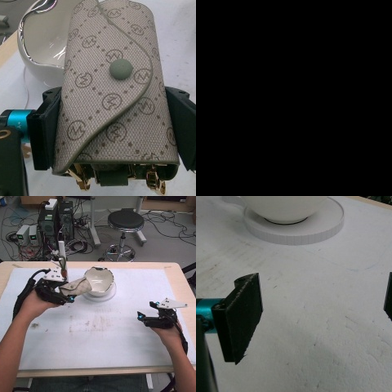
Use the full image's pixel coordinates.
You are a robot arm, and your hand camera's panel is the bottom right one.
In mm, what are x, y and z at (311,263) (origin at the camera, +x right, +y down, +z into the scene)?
(23, -39, 224)

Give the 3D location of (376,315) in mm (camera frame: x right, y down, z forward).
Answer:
(82, 22, 170)

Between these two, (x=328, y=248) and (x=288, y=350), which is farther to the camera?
(x=328, y=248)

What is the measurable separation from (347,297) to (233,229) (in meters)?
0.21

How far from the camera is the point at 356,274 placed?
0.21 meters

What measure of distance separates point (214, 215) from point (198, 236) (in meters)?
0.07

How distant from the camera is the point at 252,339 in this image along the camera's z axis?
0.16m

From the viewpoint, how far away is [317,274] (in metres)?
0.21

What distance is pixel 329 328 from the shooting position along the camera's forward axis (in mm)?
163

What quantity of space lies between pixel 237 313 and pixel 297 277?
13.1 centimetres

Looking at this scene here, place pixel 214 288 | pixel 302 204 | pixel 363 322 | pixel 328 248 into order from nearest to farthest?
pixel 363 322
pixel 214 288
pixel 302 204
pixel 328 248

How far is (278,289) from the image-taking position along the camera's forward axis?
19.5 centimetres

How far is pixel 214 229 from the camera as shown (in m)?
0.28

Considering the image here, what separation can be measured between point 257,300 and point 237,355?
0.128ft

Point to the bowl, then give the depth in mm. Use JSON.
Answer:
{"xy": [283, 206], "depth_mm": 223}

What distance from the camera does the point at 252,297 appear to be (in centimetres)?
10.0

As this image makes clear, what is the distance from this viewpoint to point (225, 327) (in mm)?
75

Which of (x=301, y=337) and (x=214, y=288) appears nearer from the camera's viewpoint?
(x=301, y=337)
